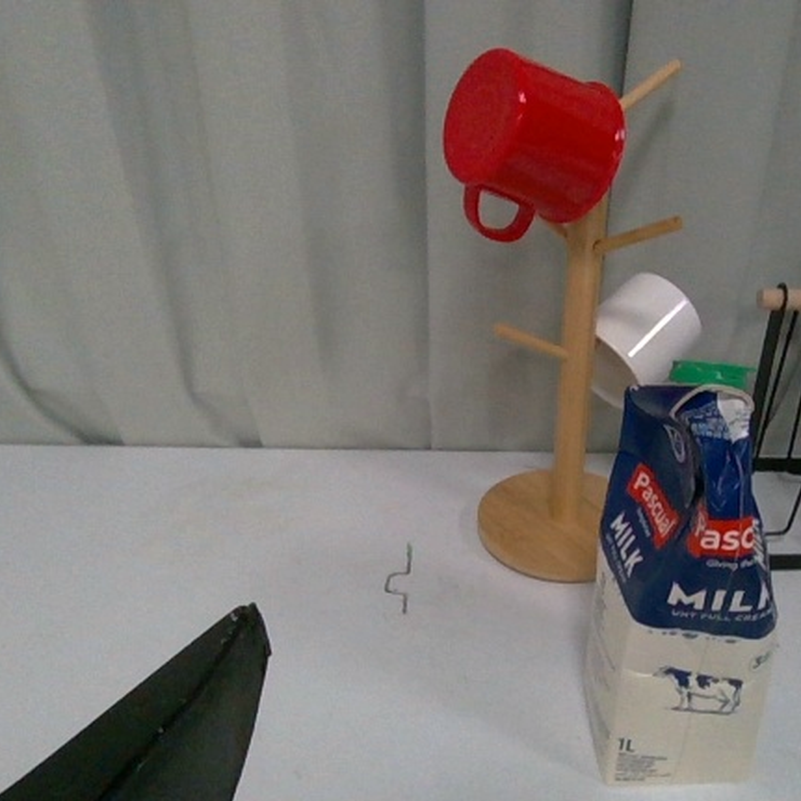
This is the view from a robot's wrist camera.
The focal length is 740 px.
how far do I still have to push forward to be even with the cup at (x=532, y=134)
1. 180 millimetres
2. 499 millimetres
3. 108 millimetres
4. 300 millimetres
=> 4.
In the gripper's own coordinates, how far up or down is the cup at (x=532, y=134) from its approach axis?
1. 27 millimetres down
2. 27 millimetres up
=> 2.
